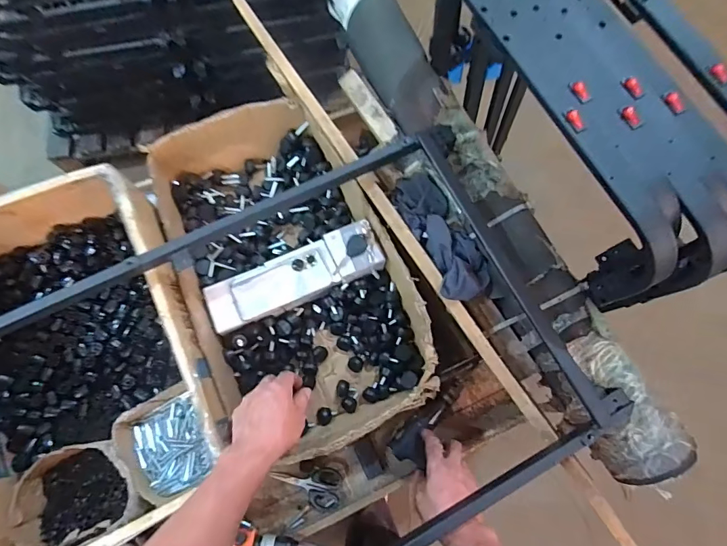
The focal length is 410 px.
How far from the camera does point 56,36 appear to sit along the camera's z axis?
1.141 metres

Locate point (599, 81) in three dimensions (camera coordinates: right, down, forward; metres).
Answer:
(0.276, -0.224, 0.486)

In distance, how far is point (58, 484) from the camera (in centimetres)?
65.0

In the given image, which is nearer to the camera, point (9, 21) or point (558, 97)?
point (558, 97)

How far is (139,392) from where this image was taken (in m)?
0.691

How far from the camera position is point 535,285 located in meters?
0.612

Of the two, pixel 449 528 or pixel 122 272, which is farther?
pixel 122 272

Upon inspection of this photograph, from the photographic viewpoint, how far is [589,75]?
1.599ft

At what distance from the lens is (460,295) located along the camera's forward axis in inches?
23.93

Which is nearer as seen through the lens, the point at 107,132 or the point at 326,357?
the point at 326,357

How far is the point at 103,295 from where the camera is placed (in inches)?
28.35

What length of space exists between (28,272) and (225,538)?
597 mm

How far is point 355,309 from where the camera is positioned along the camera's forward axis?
0.757m

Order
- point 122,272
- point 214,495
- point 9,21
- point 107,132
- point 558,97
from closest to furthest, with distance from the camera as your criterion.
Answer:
point 214,495
point 558,97
point 122,272
point 9,21
point 107,132

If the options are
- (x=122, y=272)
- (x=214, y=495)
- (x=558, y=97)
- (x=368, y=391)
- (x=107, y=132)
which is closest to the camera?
(x=214, y=495)

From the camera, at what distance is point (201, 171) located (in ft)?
2.744

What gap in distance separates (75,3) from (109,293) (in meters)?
0.853

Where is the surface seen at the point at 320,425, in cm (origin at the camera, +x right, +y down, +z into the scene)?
(-7.3, 25.9, 70.2)

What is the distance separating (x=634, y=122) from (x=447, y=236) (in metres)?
0.266

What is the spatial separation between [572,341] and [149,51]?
1325 millimetres

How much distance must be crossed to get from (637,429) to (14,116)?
2.093 meters

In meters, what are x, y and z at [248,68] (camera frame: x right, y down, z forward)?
(-0.378, -0.675, 1.366)

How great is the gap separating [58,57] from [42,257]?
2.658 ft
